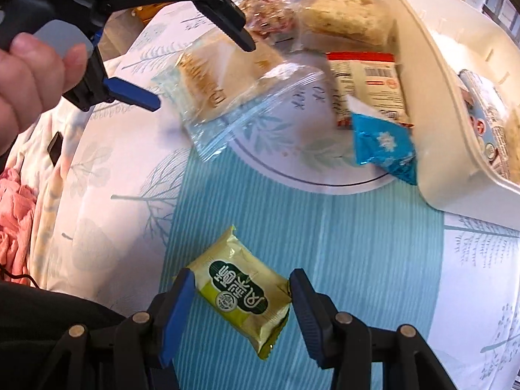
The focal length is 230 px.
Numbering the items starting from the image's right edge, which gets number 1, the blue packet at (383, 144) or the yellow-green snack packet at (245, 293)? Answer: The blue packet
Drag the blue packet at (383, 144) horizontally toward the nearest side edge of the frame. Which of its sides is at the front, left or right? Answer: Right
